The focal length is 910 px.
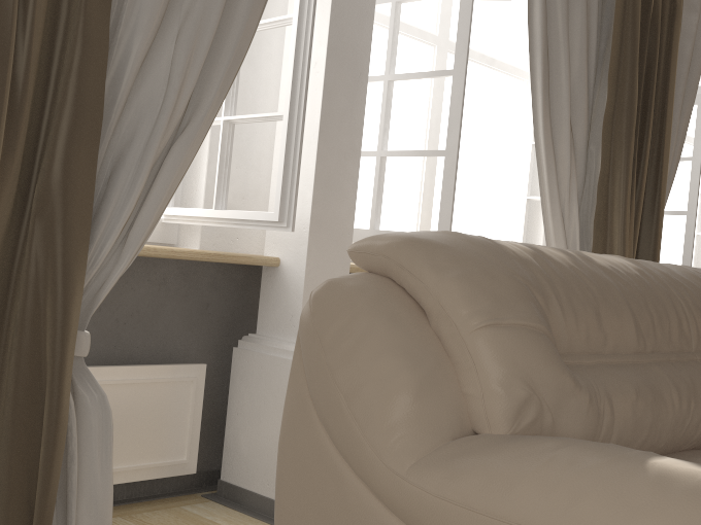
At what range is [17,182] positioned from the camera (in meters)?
1.75

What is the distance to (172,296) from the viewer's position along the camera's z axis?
9.62ft

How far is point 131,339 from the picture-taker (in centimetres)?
283

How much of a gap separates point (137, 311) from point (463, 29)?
1.40 m

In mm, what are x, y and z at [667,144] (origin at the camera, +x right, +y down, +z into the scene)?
(1248, -465, 3584)

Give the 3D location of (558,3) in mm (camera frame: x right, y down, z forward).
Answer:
(709, -885, 3109)

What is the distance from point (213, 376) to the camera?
3.08m

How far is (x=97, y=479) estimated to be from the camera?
1.93 meters

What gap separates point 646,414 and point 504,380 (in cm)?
44

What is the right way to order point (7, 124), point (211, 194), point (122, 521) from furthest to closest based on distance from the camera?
point (211, 194) → point (122, 521) → point (7, 124)

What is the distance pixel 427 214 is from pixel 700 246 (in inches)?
114

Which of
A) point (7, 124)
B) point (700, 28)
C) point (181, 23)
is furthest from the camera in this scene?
point (700, 28)

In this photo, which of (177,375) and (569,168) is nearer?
(177,375)

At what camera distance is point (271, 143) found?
3188 mm

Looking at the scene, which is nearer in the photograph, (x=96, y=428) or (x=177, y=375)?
(x=96, y=428)

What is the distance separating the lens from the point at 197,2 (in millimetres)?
2038

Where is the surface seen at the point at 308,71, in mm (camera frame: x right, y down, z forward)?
(-114, -523, 2498)

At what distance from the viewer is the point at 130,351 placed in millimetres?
2835

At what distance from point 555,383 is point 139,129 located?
1025 millimetres

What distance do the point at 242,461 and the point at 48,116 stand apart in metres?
1.45

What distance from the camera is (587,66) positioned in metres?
3.25

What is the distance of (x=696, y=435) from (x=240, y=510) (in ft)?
4.65

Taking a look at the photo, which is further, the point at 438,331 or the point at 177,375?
the point at 177,375
